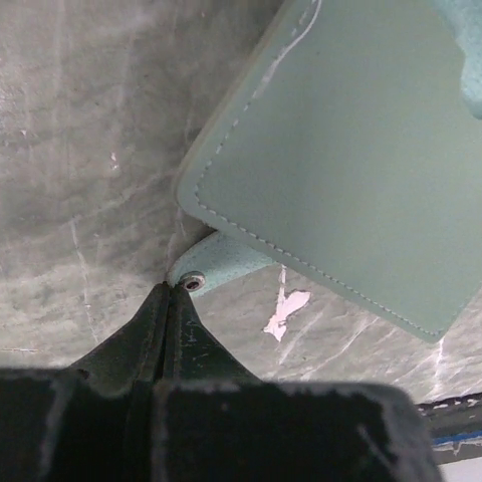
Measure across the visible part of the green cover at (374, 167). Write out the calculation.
Physical span ≈ 5.6 cm
Edges: (305, 274), (455, 43)
Span in pixels = √((455 − 305)² + (274 − 43)²) = 275 px
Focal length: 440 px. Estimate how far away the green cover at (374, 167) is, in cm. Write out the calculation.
Depth = focal length × physical span / span in pixels = 440 × 5.6 / 275 = 9.0 cm
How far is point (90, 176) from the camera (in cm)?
11.9
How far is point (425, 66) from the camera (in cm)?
8.6
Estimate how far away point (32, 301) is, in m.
0.152
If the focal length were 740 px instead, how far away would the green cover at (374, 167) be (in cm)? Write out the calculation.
Depth = focal length × physical span / span in pixels = 740 × 5.6 / 275 = 15.1 cm
